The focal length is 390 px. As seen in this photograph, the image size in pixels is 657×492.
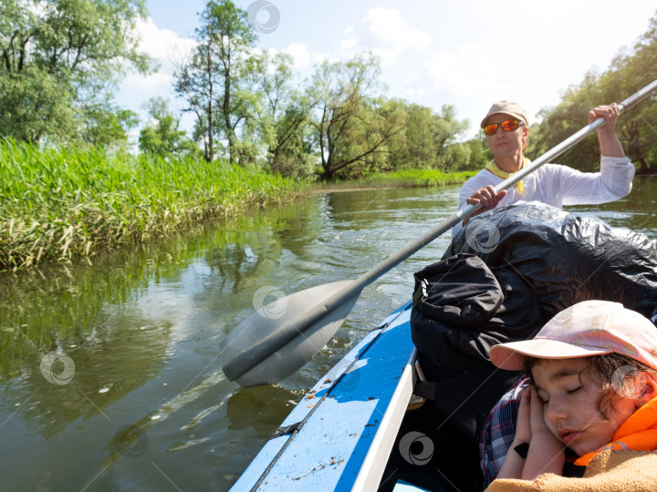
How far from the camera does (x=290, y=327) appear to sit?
104 inches

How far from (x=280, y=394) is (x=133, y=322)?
6.09ft

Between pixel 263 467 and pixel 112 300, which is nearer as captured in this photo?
pixel 263 467

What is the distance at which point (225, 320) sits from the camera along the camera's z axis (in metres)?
3.74

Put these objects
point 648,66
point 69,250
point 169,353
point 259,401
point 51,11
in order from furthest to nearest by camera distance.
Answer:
point 648,66 → point 51,11 → point 69,250 → point 169,353 → point 259,401

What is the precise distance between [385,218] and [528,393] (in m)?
9.70

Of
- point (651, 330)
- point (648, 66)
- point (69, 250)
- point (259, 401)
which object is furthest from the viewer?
point (648, 66)

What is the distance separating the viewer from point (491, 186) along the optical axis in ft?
8.76

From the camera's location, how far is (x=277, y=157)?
2713 centimetres

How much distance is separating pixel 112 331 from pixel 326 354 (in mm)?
1911

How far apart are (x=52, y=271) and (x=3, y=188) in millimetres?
1140

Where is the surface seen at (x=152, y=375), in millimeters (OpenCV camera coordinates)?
(-1235, 914, 2734)

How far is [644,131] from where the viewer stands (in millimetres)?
22311

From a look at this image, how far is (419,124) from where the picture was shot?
131 ft

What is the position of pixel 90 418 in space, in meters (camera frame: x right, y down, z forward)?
(-1.39, 1.01, 2.27)

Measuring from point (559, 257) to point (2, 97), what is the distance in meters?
17.1

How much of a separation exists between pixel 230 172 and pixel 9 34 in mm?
10304

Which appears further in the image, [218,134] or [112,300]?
[218,134]

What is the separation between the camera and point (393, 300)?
428 centimetres

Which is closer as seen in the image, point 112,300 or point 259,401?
point 259,401

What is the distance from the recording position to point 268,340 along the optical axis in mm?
2560

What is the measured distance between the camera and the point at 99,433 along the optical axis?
2148 millimetres

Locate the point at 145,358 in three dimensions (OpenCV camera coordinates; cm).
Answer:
(-139, 86, 296)
